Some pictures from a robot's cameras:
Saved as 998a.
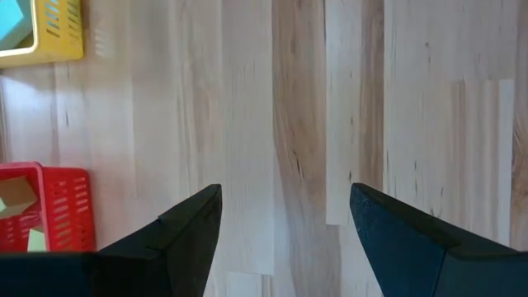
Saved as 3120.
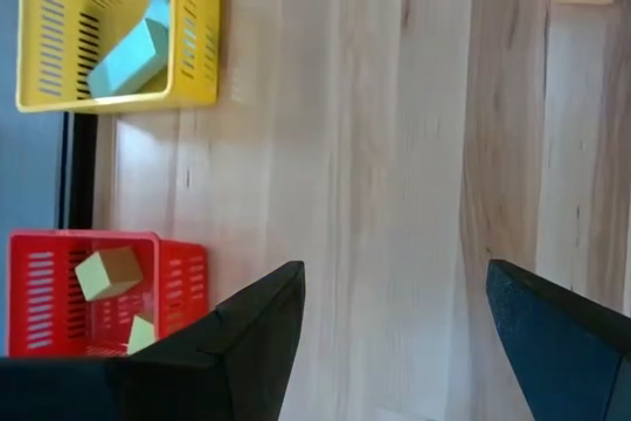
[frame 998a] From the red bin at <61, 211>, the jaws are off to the right as seen in the photo.
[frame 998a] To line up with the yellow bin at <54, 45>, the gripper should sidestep left.
